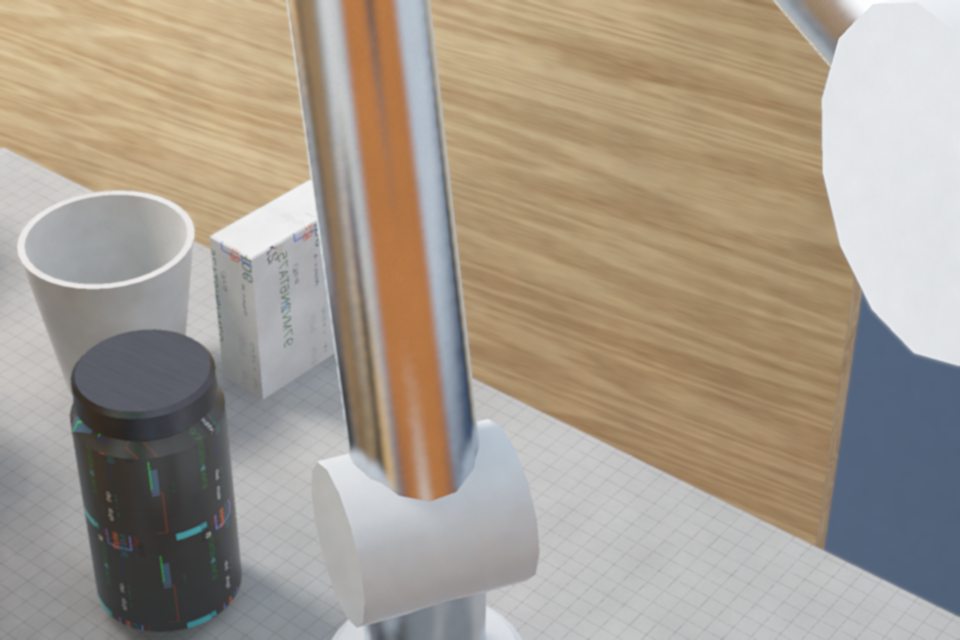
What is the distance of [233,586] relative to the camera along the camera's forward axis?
81.7 centimetres

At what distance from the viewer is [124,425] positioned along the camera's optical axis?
29.21 inches

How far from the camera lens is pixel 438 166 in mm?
650

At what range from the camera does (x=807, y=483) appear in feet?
4.037

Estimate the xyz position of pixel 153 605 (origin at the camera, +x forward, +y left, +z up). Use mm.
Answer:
(795, 135, -118)

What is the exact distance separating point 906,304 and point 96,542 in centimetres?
52.1

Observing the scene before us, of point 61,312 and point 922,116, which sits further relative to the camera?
point 61,312

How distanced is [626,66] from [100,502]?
0.489m

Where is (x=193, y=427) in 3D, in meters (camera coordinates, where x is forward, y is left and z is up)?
(0.757, 0.112, -0.042)

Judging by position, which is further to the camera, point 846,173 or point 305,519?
point 305,519

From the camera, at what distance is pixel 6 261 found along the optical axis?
1.033 m

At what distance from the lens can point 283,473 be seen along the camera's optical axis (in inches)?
35.22

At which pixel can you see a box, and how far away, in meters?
[272,294], 0.910 meters

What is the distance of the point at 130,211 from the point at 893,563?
143.4 cm

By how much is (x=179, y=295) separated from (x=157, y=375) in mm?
154

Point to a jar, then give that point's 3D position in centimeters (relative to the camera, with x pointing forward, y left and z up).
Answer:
(156, 479), at (75.6, 12.7, -6.2)

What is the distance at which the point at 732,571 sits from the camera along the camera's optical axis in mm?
843

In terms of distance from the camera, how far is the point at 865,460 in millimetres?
2326

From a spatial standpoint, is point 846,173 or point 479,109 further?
point 479,109
